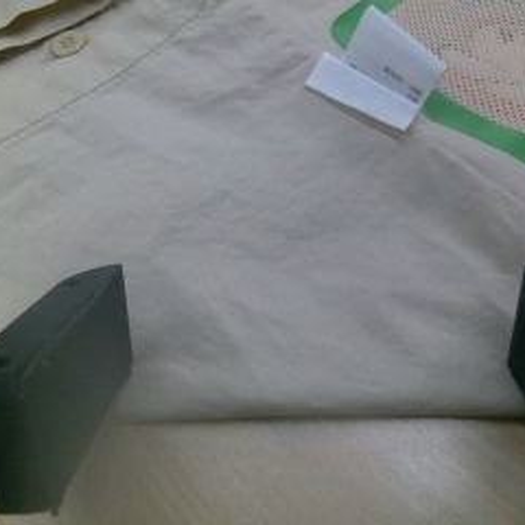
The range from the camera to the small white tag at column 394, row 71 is 4.8 inches.
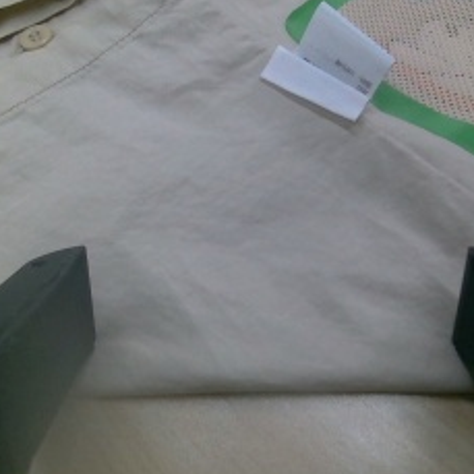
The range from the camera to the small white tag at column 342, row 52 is 4.7 inches.
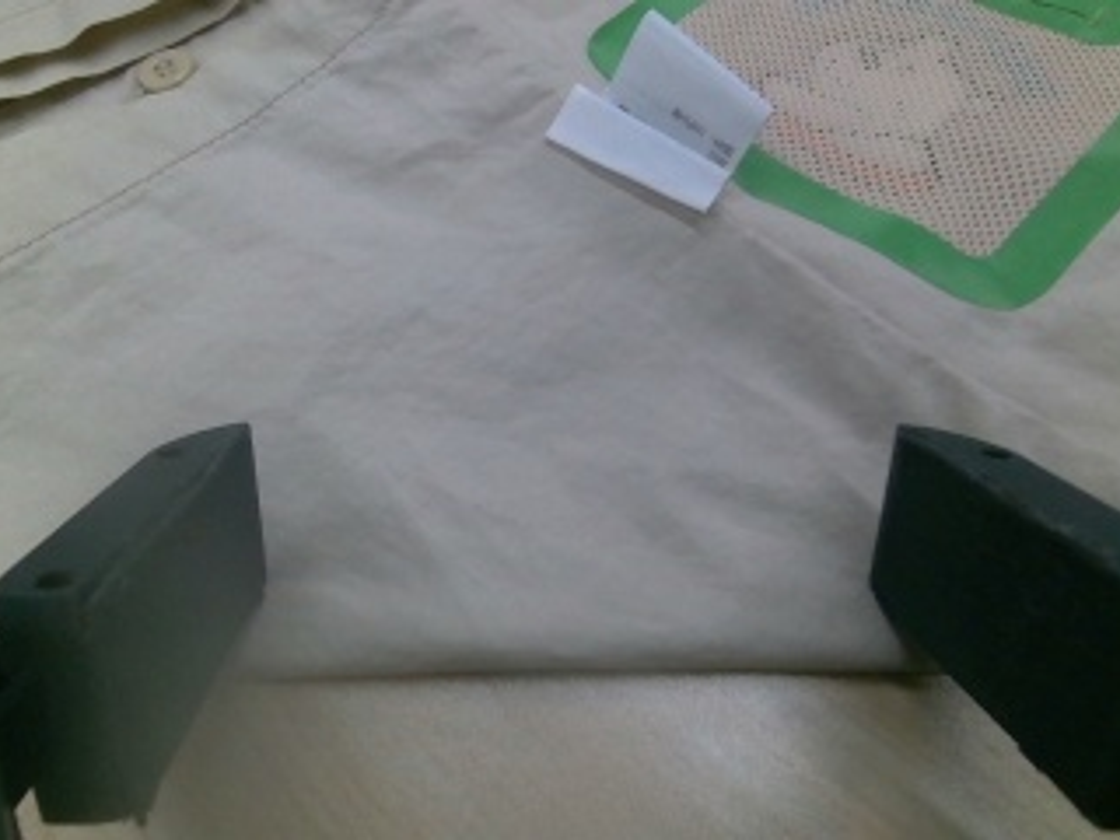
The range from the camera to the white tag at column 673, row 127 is 4.8 inches.
